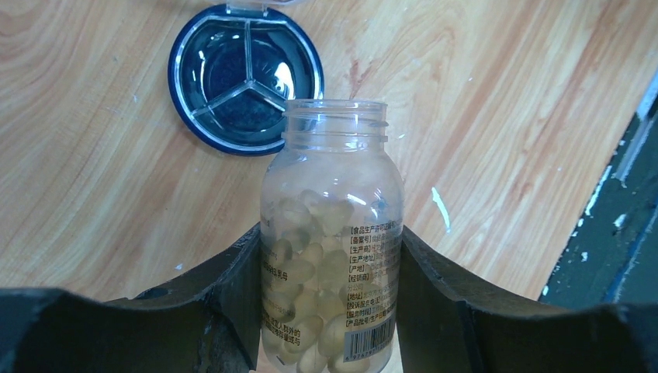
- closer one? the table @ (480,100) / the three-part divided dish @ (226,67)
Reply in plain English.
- Depth-wise, of the table @ (480,100) and the three-part divided dish @ (226,67), the nearer is the three-part divided dish.
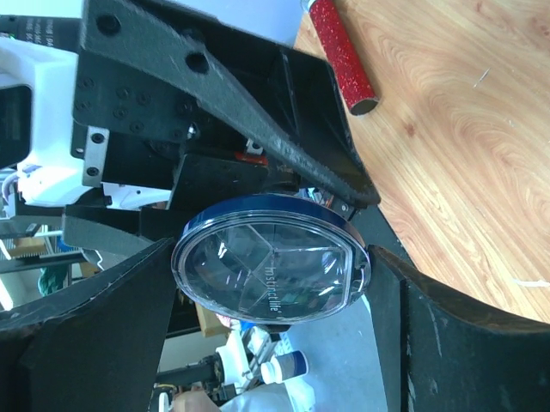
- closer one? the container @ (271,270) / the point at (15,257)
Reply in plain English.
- Depth-wise, of the container @ (271,270) and the point at (15,257), the nearer is the container @ (271,270).
